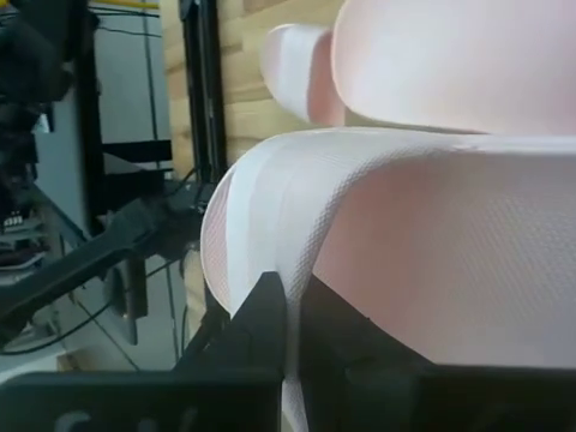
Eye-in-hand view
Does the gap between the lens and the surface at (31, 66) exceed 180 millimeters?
Yes.
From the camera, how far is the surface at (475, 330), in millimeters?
Maybe 160 millimeters.
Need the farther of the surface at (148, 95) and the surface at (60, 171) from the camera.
The surface at (148, 95) is further away.
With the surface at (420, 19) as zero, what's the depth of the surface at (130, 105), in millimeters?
Just about 2613 millimeters.
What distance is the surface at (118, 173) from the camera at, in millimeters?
I'd estimate 837 millimeters.
